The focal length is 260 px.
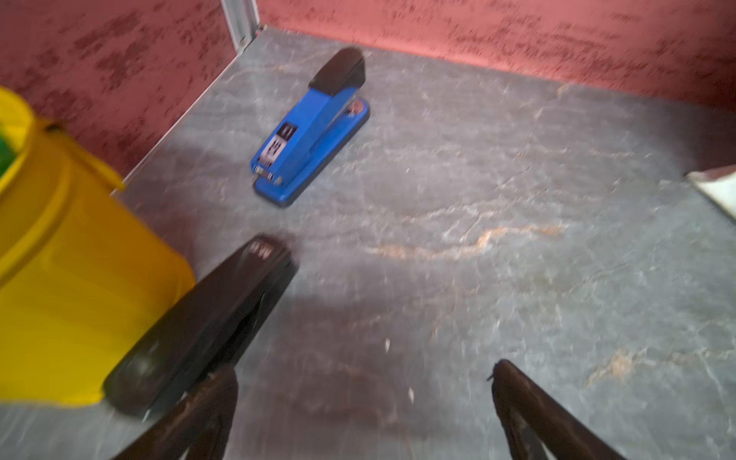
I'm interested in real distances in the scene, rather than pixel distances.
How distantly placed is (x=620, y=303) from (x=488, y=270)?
0.325ft

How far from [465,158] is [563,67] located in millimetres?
260

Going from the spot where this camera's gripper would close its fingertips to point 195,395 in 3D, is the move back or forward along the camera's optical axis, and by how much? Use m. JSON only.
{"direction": "back", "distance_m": 0.019}

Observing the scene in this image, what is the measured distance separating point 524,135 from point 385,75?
0.182 meters

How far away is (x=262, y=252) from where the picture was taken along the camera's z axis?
157 mm

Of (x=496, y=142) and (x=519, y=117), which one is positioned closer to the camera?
(x=496, y=142)

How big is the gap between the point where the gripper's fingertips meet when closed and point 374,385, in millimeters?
71

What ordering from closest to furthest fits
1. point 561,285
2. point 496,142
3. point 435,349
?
point 435,349 → point 561,285 → point 496,142

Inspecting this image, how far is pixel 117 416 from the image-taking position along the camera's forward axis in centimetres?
13.8

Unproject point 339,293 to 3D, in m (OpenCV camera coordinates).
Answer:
(-0.019, 0.043, 0.182)

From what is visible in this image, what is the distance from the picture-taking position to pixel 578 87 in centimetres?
34.7

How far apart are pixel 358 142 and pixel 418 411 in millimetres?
219

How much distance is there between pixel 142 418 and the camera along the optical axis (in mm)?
108

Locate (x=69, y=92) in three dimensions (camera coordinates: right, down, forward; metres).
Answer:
(-0.253, -0.109, 0.220)

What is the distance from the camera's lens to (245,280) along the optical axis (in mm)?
145

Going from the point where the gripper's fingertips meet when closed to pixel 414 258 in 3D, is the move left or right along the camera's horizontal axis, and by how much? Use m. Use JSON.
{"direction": "right", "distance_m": 0.038}

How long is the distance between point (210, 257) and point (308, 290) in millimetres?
77

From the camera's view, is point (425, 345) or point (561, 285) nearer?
point (425, 345)

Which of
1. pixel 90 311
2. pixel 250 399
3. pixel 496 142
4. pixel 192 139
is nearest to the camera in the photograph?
pixel 90 311

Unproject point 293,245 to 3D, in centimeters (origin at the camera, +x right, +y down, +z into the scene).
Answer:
(-5.5, 1.2, 19.9)

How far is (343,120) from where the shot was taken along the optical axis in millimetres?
262

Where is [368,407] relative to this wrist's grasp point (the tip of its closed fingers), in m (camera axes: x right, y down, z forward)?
(0.002, 0.047, 0.054)

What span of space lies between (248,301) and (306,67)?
298mm

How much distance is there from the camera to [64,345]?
0.316 ft

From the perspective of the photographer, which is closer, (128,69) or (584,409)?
(584,409)

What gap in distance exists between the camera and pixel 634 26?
1.054 feet

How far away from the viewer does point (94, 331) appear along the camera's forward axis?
103 millimetres
